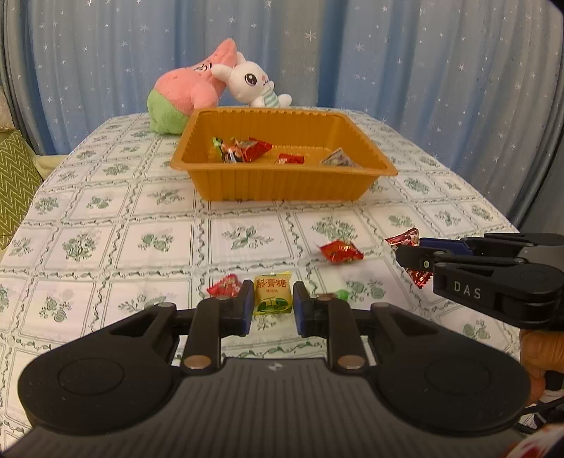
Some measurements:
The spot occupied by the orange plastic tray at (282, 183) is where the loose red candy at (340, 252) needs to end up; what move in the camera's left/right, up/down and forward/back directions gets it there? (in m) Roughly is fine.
left by 0.05; up by 0.07; forward by 0.06
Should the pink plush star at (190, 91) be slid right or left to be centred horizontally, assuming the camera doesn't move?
right
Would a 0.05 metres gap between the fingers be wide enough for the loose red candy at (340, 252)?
Yep.
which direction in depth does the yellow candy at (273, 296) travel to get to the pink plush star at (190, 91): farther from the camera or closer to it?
farther
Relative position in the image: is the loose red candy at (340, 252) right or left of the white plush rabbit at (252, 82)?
right
